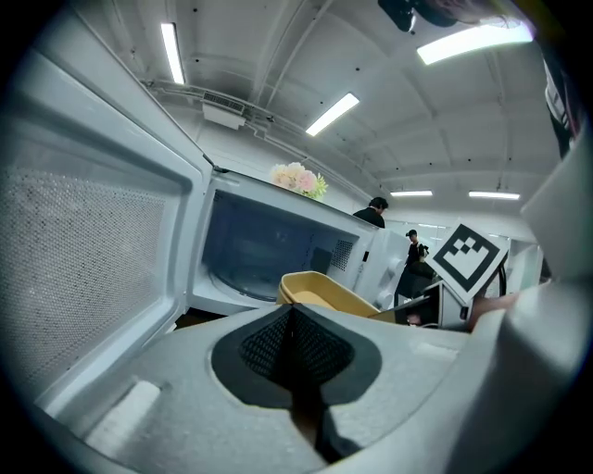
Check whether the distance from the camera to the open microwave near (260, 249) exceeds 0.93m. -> no
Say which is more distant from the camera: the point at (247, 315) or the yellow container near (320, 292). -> The yellow container near (320, 292) is further away.
